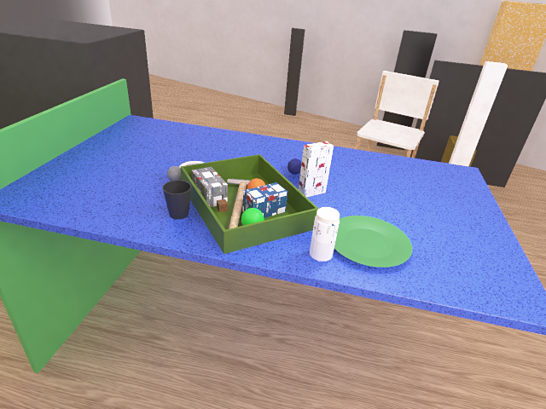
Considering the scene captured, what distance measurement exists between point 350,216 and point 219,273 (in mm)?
1123

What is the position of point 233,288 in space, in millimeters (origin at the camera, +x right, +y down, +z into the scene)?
(-213, 452, 2018)

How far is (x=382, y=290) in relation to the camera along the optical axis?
942mm

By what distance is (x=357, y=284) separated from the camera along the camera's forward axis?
0.956 m

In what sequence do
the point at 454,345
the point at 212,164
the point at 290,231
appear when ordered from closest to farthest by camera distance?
the point at 290,231
the point at 212,164
the point at 454,345

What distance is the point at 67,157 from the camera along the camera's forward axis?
142.9 centimetres

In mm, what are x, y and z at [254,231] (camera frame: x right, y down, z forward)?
(-50, 74, 1028)

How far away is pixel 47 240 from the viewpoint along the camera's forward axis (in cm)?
145.5

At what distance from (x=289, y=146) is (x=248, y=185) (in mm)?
485

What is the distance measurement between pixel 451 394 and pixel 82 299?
5.539 feet

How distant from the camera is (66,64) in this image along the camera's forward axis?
77.40 inches

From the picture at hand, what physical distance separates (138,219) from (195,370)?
81.9 centimetres

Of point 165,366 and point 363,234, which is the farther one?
point 165,366

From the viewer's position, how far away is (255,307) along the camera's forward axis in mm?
1919

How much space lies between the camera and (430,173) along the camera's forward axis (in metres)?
1.535

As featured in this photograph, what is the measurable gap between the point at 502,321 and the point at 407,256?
263 millimetres

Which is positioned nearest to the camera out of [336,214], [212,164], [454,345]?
[336,214]

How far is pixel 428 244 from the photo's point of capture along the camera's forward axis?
112.3cm

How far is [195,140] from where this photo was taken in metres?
1.650

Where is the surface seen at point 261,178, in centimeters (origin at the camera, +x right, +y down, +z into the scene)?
(-4.3, -9.6, 138.9)

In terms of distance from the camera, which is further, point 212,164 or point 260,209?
point 212,164

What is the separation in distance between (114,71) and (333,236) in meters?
1.785

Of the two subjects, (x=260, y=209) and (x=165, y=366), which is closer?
(x=260, y=209)
